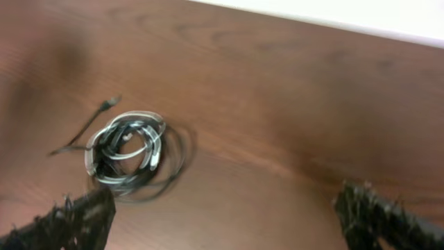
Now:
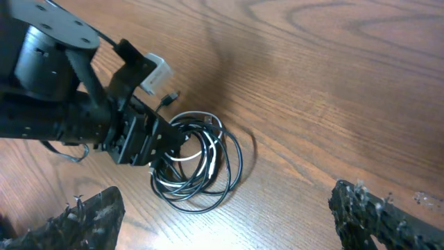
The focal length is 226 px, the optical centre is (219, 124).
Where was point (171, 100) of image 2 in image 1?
[109, 106]
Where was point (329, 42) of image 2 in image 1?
[245, 57]
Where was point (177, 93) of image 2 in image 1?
[115, 99]
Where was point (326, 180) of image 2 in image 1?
[253, 159]
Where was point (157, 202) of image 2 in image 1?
hidden
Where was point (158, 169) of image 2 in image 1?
[98, 170]
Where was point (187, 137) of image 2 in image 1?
[129, 136]
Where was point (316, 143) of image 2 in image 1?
[242, 131]
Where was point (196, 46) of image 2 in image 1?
[132, 59]
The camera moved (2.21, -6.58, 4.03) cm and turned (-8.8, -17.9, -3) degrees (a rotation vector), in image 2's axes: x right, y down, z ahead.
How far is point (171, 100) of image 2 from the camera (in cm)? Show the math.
Match in image 1: (109, 106)
Lens distortion: small
Corrected for the turn = (109, 106) rotated by (8.8, 17.9, 3) degrees = (187, 70)
Parallax in y = 70 - 100 = -30 px
Pixels from centre = 70 - 124 = -54 px
Depth = (focal length · move down - pixels from centre · move ahead) / parallax = (226 · (-6.58) - (-54) · 4.03) / (-30) = (-1487.08 - (-217.62)) / (-30) = -1269.46 / (-30) = 42.3 cm
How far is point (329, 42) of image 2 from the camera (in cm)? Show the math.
Match in image 1: (245, 57)
Lens distortion: small
Corrected for the turn = (245, 57) rotated by (8.8, 17.9, 3) degrees = (332, 12)
Parallax in y = 12 - 42 = -30 px
Pixels from centre = 12 - 124 = -112 px
Depth = (focal length · move down - pixels from centre · move ahead) / parallax = (226 · (-6.58) - (-112) · 4.03) / (-30) = (-1487.08 - (-451.36)) / (-30) = -1035.72 / (-30) = 34.5 cm
